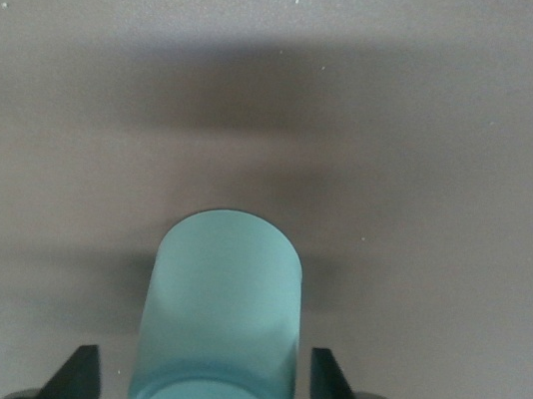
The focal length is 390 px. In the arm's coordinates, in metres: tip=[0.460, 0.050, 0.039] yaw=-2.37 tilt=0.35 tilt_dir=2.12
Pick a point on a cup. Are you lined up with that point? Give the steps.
Cup: at (223, 297)
Where the gripper would land: (208, 359)
Error right in the image ≈ 0.007 m
Error up in the image ≈ 0.040 m
Image right, in the arm's axes = (cos(yaw), sin(yaw)) = (cos(-2.37), sin(-2.37)) = (-0.717, -0.697)
Image up, in the arm's axes = (-sin(yaw), cos(yaw)) = (0.697, -0.717)
Move = error right · image right + error up · image up = 0.007 · (-0.717, -0.697) + 0.040 · (0.697, -0.717) = (0.023, -0.034) m
New position = tip + move = (0.460, 0.050) + (0.023, -0.034) = (0.483, 0.016) m
Length of the move = √(0.023² + (-0.034)²) = 0.041 m
Lined up (within 0.02 m)? 0.041 ≥ 0.02, so no
